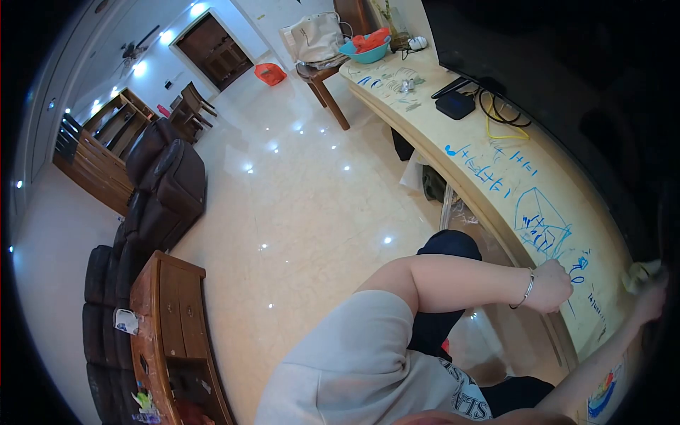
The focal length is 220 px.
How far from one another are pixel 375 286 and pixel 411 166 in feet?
2.467

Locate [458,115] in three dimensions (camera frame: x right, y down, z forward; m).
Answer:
(0.323, -0.283, 0.496)

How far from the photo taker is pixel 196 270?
1329 mm

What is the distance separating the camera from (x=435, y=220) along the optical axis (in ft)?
2.845

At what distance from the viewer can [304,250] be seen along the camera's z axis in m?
1.078

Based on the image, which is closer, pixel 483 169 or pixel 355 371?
pixel 355 371

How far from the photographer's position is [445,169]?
57.0 cm

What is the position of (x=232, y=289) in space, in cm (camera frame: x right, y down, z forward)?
(-67.6, 45.3, 117.0)

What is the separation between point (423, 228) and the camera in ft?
2.871

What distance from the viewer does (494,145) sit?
424 millimetres

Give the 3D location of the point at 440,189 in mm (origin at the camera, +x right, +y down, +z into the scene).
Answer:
(403, -110, 823)

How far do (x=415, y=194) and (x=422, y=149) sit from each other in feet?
1.138

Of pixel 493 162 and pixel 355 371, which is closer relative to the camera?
pixel 355 371

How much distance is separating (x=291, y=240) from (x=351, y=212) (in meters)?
0.362

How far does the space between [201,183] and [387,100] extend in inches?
74.23

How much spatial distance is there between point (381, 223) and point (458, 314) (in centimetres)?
62.5

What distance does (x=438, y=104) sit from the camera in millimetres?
528

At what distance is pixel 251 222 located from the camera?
4.404 feet

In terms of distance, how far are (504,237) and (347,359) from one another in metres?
0.477

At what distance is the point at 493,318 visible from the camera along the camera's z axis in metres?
0.580
